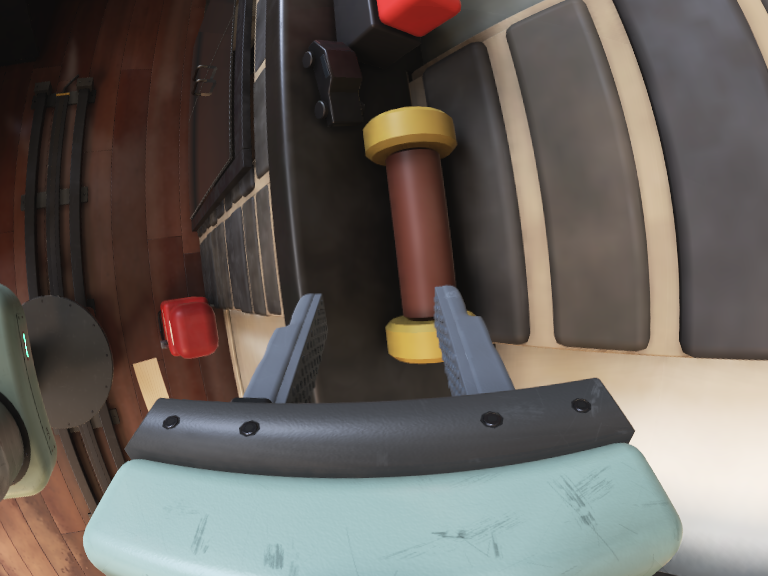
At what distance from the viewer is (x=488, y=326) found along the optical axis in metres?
0.265

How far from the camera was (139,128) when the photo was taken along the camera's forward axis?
3.595ft

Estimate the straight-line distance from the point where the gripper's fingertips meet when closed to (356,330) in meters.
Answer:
0.099

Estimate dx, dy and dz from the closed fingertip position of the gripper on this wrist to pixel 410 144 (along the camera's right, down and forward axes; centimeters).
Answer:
(2.0, -10.5, 6.2)

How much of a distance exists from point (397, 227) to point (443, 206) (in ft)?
0.115

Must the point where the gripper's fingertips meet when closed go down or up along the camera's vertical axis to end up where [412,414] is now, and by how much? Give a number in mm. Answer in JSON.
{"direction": "down", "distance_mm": 16}

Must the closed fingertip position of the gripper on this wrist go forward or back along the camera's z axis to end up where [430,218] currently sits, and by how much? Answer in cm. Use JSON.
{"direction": "forward", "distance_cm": 7.1}

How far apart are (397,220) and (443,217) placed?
0.103ft

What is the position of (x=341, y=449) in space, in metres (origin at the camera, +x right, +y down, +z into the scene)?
(-0.008, 0.031, 0.063)

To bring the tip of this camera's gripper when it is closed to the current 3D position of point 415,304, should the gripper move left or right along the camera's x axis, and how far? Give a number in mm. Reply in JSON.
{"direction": "right", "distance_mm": 23}

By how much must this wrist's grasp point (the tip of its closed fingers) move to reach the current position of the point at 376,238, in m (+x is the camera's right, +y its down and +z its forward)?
(-0.004, -0.047, 0.108)

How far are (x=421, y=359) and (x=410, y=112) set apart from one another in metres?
0.161

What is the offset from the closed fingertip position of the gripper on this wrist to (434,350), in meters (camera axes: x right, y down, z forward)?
(0.034, 0.030, 0.062)

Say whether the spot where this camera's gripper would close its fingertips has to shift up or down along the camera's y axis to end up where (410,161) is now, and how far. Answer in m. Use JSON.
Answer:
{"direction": "up", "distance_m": 0.095}

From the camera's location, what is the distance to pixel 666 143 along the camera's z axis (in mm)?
145

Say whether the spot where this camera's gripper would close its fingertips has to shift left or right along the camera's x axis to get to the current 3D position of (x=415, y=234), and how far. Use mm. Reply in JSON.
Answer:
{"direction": "right", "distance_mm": 23}

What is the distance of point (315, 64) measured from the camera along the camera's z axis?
22.7 cm

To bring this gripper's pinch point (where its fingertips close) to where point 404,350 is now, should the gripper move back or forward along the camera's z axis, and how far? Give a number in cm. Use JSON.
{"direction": "forward", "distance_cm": 7.1}

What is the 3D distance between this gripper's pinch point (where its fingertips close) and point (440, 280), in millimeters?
86

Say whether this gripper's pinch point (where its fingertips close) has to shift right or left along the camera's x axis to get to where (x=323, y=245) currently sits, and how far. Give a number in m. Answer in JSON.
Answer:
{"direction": "left", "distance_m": 0.040}
